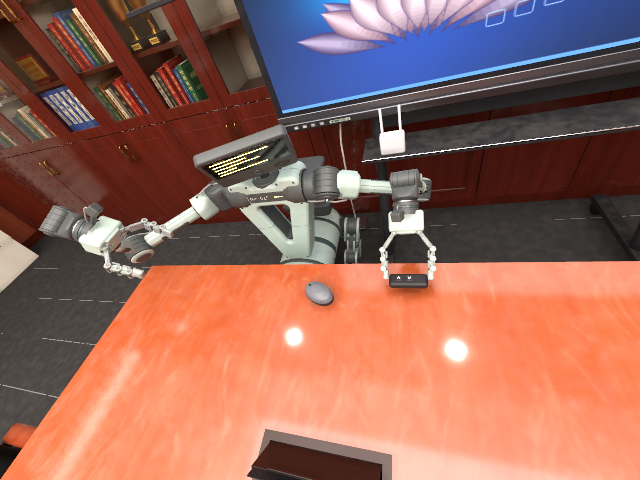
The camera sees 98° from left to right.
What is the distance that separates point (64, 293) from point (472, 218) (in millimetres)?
3339

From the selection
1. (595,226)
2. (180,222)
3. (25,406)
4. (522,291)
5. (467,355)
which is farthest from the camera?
(25,406)

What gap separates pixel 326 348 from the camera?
68.3 cm

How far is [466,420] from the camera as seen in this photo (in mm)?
519

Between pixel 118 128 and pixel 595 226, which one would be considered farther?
pixel 118 128

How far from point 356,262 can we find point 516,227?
103.1cm

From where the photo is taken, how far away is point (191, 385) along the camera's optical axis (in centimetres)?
71.2

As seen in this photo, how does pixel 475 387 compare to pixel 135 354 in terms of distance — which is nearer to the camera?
pixel 475 387

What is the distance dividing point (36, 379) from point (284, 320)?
7.286ft

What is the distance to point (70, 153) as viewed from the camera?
2.17 m

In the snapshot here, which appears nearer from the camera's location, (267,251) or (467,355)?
(467,355)

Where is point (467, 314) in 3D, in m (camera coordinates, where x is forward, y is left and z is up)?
(0.648, -0.345, -0.175)

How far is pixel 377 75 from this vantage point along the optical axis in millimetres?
1041

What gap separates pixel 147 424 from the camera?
0.68m

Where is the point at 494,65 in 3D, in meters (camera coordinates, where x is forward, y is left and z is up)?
(0.951, -0.600, 0.600)

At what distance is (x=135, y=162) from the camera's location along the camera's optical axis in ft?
6.93

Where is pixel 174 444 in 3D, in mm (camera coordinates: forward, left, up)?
(628, 330, -464)

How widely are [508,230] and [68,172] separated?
336.5 cm

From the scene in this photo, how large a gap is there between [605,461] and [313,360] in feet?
1.73

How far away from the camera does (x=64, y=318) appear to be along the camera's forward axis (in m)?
2.20

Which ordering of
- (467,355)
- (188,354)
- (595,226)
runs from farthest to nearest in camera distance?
(595,226), (188,354), (467,355)

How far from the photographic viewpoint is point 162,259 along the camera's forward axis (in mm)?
2374

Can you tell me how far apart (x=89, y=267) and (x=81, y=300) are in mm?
427
